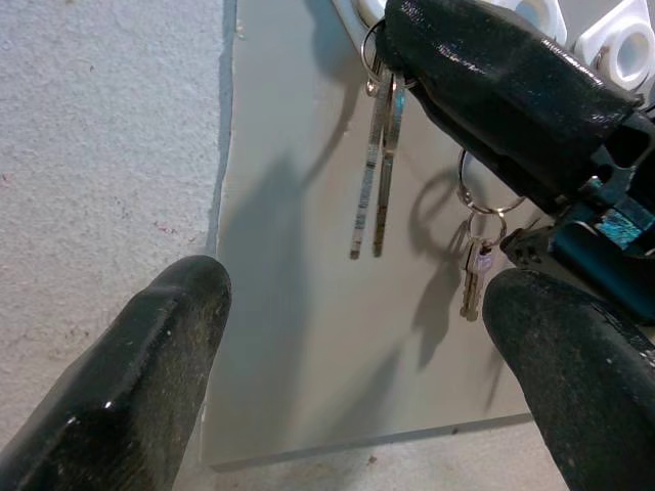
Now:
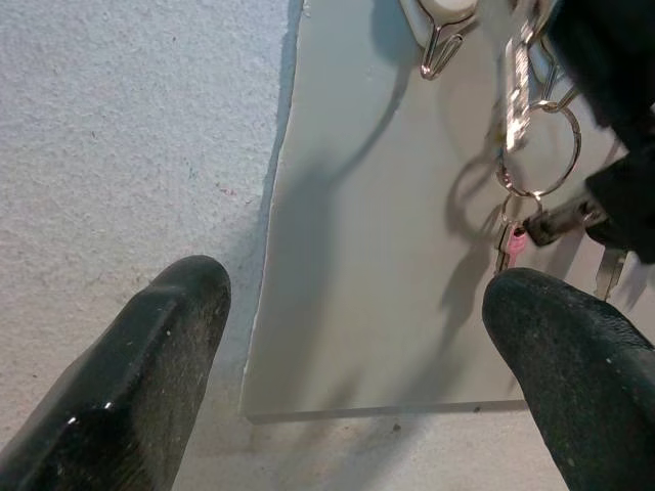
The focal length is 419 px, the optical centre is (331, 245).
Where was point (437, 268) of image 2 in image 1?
[403, 293]
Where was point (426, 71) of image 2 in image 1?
[371, 88]
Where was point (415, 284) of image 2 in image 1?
[380, 312]
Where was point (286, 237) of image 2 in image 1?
[236, 274]
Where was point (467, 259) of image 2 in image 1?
[433, 281]
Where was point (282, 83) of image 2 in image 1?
[220, 110]
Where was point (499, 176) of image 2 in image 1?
[460, 195]
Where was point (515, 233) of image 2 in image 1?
[481, 252]
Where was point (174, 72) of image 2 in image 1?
[95, 104]
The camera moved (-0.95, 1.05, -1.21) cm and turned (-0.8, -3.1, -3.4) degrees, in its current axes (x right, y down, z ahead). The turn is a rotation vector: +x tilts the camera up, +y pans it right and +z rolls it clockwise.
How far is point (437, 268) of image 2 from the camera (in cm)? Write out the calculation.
In image 1: (403, 293)
Lens distortion: small
With the camera's turn undone = (403, 293) rotated by (0.8, 3.1, 3.4) degrees = (424, 292)
Shift in y = 292 - 268 = 24 px
Pixels from centre = 292 - 245 = 47 px
Depth = (focal length · move down - pixels from centre · move ahead) / shift = (419 · 1.05 - 47 · (-1.21)) / 24 = (439.95 - (-56.87)) / 24 = 496.82 / 24 = 20.7 cm
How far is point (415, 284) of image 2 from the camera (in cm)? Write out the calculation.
In image 1: (380, 312)
Lens distortion: small
With the camera's turn undone = (380, 312) rotated by (0.8, 3.1, 3.4) degrees = (399, 310)
Shift in y = 310 - 284 = 26 px
Pixels from centre = 310 - 245 = 65 px
Depth = (focal length · move down - pixels from centre · move ahead) / shift = (419 · 1.05 - 65 · (-1.21)) / 26 = (439.95 - (-78.65)) / 26 = 518.6 / 26 = 19.9 cm
